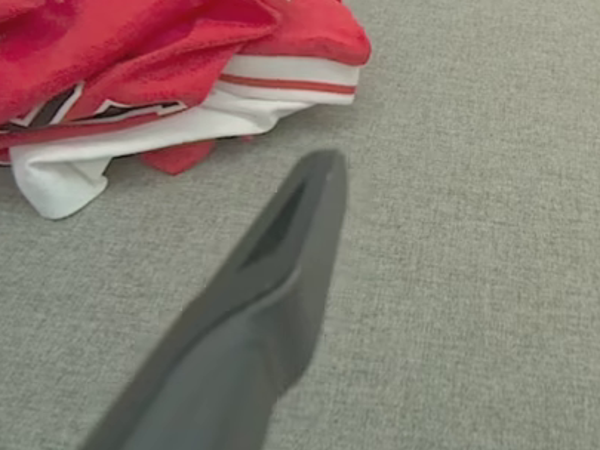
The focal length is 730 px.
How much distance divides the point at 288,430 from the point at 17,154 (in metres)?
0.127

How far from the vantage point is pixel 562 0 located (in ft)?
1.159

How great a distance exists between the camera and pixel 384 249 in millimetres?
242

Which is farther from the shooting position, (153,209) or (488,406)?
(153,209)

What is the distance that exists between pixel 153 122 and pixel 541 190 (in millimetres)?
138

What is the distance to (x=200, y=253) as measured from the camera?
24.7 cm

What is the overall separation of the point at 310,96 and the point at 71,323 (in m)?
0.106

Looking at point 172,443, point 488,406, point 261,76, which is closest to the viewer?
point 172,443

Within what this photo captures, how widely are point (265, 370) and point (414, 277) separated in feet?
0.518

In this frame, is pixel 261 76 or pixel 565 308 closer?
pixel 565 308

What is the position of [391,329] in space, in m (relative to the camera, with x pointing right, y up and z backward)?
(0.028, -0.032, -0.223)

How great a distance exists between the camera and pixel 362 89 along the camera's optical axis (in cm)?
29.9

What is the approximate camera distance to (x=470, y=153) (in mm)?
270

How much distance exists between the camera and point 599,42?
323 millimetres

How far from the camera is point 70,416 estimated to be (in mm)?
215

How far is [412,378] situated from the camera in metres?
0.213

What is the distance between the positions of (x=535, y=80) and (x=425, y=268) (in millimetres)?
117

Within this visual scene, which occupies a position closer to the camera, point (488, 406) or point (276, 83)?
point (488, 406)

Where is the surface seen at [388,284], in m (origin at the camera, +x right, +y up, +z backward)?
(0.028, -0.019, -0.234)

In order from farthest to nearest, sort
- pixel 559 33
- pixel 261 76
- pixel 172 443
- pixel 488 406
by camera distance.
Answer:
pixel 559 33
pixel 261 76
pixel 488 406
pixel 172 443

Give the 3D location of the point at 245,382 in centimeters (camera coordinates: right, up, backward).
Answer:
(-0.5, -1.6, -7.7)

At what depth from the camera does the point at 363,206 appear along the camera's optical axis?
255mm

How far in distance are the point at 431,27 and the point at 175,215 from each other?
0.512ft
